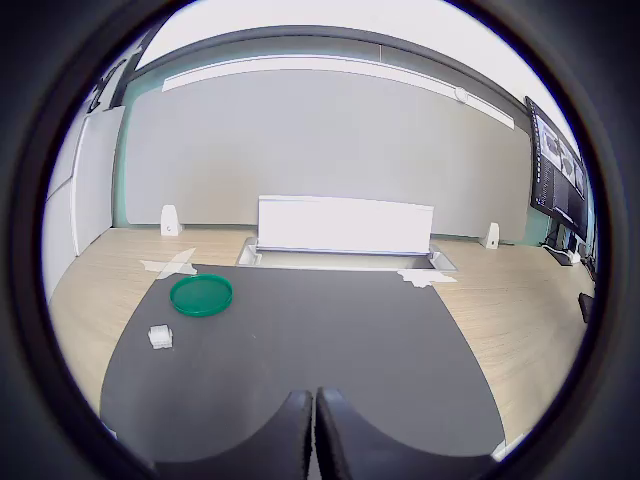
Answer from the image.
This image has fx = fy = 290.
Would you say pixel [435, 239] or pixel [312, 311] is farther from the camera?
[A] pixel [435, 239]
[B] pixel [312, 311]
Answer: [A]
Is pixel [315, 378] in excess of 20in from the lens?
[A] Yes
[B] No
Answer: [B]
Pixel [297, 116] vs pixel [464, 292], which is nearer the lens?
[A] pixel [297, 116]
[B] pixel [464, 292]
Answer: [B]
Which one is farther, camera-wise: pixel [376, 311] or pixel [116, 236]?
[A] pixel [376, 311]
[B] pixel [116, 236]
Answer: [B]
